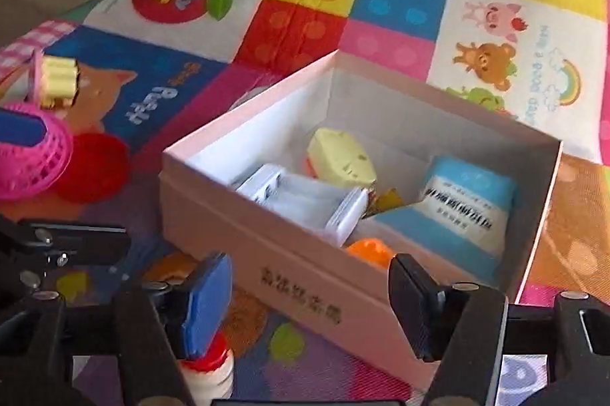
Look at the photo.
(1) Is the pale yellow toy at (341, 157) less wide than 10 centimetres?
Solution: Yes
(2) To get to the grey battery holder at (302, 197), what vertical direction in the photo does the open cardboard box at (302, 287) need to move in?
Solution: Up
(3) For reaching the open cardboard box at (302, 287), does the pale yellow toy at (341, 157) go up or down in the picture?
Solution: Down
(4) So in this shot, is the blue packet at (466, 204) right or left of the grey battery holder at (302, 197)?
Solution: Right
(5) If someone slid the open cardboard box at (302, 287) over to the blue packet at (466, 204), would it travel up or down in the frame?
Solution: Up
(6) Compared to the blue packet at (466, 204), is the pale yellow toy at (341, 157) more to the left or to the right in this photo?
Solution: Left
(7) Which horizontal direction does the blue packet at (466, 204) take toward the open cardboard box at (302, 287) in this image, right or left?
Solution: Left
